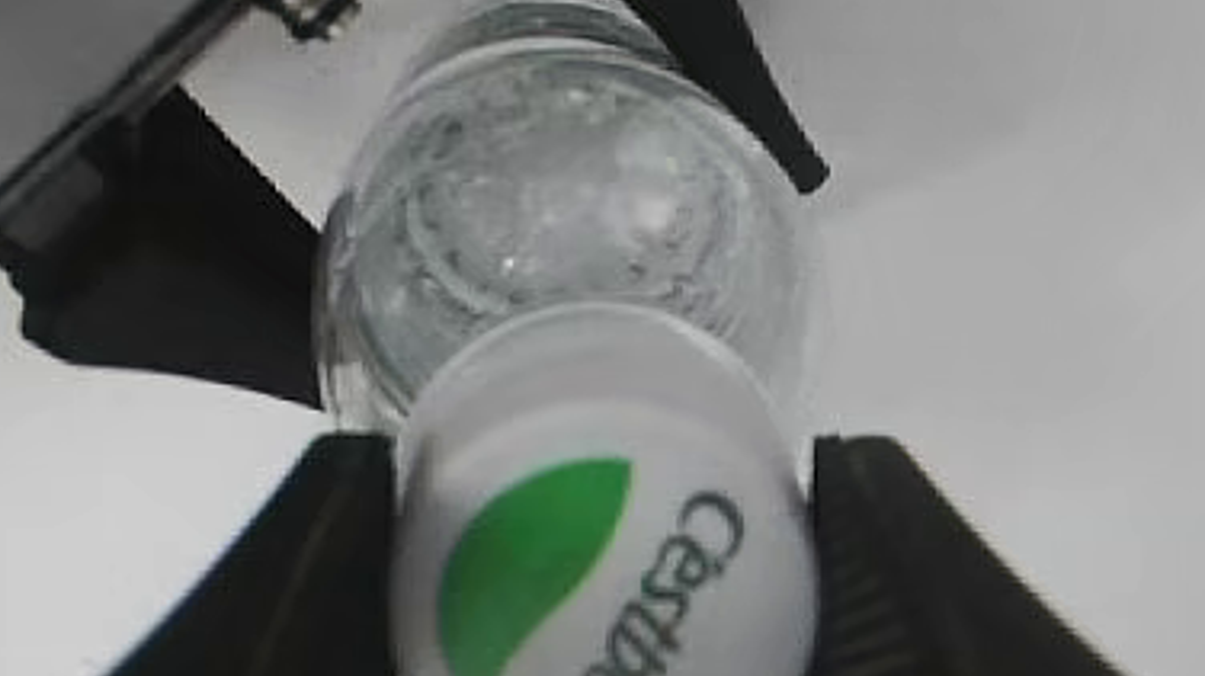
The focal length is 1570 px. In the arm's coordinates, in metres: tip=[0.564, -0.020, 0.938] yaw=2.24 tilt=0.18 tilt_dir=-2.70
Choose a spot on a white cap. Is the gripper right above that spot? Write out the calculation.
White cap: at (600, 600)
Going straight down, the gripper lands at: (608, 556)
Error right in the image ≈ -0.001 m
Error up in the image ≈ 0.003 m
Image right, in the arm's axes = (cos(yaw), sin(yaw)) = (cos(2.24), sin(2.24)) = (-0.620, 0.784)
Image up, in the arm's axes = (-sin(yaw), cos(yaw)) = (-0.784, -0.620)
Move = error right * image right + error up * image up = -0.001 * (-0.620, 0.784) + 0.003 * (-0.784, -0.620) = (-0.002, -0.003) m
Target = tip + move = (0.564, -0.020) + (-0.002, -0.003) = (0.562, -0.023) m
Length of the move = sqrt((-0.002)^2 + (-0.003)^2) = 0.004 m
Lined up (within 0.02 m)? 0.004 < 0.02, so yes
